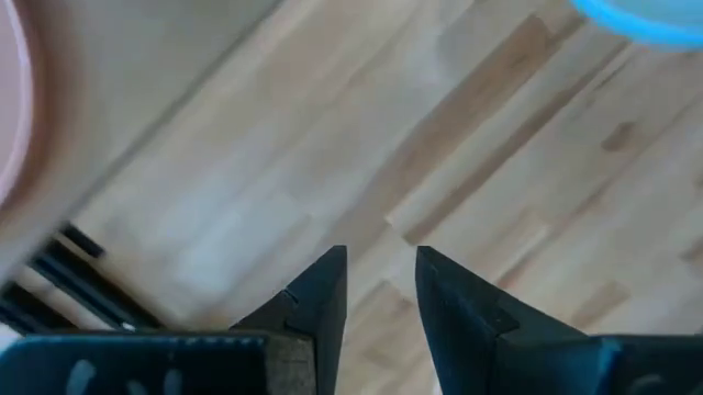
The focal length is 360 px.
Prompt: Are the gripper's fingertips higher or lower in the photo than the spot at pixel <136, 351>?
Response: In the photo, the gripper's fingertips appear higher than the spot at pixel <136, 351>.

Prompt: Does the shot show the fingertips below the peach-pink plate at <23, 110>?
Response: Yes.

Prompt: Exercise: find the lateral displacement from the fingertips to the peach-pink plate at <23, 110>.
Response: Close to 6.3 inches to the left.

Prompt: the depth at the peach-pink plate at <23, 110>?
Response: Roughly 6.2 inches.

